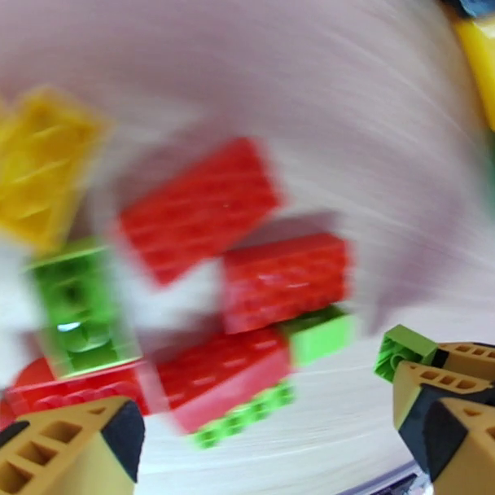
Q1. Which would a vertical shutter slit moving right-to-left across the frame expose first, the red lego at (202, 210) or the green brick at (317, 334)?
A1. the green brick

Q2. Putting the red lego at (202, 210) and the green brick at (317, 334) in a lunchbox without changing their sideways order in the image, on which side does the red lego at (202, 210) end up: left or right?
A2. left

